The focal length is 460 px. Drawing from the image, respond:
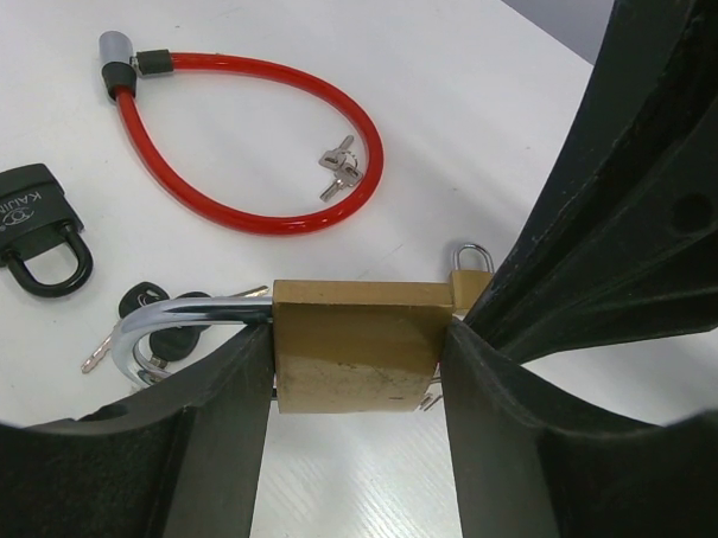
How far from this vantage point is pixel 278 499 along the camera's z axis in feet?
0.814

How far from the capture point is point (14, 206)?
0.281 m

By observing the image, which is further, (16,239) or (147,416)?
(16,239)

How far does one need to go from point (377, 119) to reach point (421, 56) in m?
0.106

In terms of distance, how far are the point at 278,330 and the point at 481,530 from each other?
0.070 m

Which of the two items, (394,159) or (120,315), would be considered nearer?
(120,315)

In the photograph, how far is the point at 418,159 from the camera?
385 mm

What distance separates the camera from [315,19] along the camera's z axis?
1.501 feet

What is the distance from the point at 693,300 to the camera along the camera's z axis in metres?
0.139

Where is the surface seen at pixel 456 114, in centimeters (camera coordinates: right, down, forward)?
(8.9, -14.1, 41.9)

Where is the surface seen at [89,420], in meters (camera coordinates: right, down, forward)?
(-0.044, 0.024, 0.075)

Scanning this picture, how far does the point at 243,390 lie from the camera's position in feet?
0.349

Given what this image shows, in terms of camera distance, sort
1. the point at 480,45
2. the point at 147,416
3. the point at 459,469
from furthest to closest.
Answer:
1. the point at 480,45
2. the point at 459,469
3. the point at 147,416

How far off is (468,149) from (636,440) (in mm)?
382

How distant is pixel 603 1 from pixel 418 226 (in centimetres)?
37.3

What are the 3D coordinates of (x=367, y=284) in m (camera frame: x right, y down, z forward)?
(0.002, 0.004, 0.128)

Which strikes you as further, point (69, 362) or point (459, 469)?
point (69, 362)

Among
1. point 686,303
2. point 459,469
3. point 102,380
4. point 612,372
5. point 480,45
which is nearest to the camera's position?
point 459,469

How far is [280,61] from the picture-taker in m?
0.419

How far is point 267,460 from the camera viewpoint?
0.257 metres

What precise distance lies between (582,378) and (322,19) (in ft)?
1.326

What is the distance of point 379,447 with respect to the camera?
0.882ft

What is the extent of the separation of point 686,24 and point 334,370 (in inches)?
4.74
